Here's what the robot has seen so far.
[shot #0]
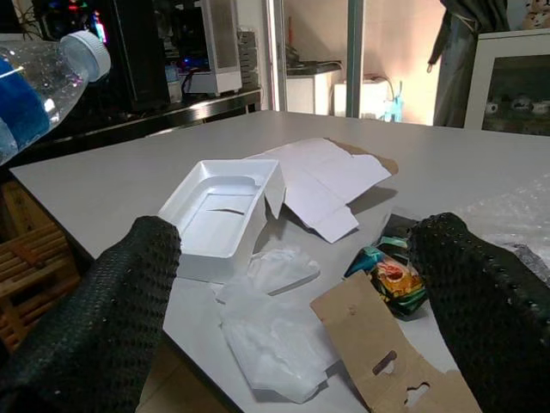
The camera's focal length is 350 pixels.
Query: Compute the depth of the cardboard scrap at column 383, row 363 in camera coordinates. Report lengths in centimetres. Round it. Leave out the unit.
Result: 19
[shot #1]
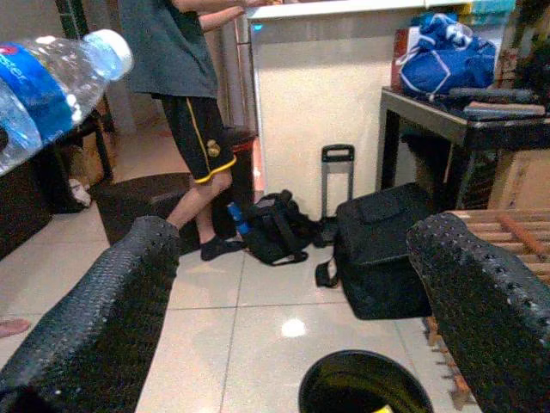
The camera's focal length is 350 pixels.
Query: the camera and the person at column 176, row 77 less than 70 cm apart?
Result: No.
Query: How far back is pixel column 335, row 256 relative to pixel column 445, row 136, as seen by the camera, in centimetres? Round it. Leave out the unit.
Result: 41
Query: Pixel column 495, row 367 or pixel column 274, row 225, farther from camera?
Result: pixel column 274, row 225
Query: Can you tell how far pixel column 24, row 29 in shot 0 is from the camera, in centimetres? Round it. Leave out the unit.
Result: 123
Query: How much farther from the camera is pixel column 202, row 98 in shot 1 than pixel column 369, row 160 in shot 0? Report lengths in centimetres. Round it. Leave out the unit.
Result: 76
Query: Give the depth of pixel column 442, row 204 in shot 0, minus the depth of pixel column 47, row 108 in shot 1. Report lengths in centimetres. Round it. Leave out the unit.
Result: 19
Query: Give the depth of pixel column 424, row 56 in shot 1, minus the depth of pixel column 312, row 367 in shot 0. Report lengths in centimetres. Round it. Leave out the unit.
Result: 92
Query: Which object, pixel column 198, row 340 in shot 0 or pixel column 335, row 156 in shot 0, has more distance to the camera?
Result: pixel column 335, row 156 in shot 0
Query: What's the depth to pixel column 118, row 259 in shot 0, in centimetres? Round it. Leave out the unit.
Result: 7
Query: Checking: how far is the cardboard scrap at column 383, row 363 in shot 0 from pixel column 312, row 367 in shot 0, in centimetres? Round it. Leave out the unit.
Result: 4
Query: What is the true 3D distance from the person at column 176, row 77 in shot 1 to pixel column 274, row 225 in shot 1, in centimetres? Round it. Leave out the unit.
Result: 63
